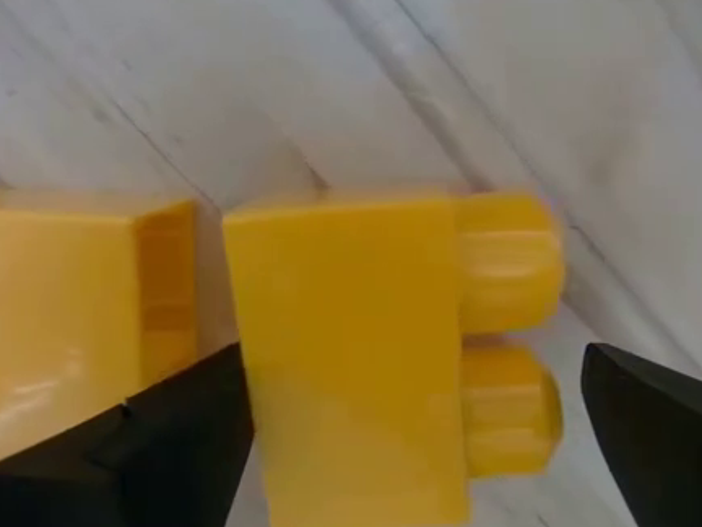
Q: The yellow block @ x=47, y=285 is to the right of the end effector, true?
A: No
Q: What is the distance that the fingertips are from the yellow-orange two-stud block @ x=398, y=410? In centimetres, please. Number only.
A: 1.8
